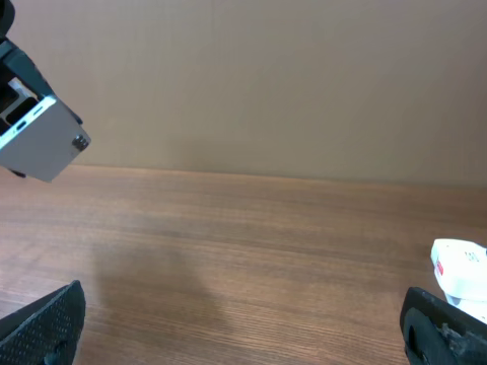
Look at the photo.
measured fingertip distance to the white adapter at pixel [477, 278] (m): 0.292
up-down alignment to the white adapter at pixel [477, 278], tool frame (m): down by 0.129
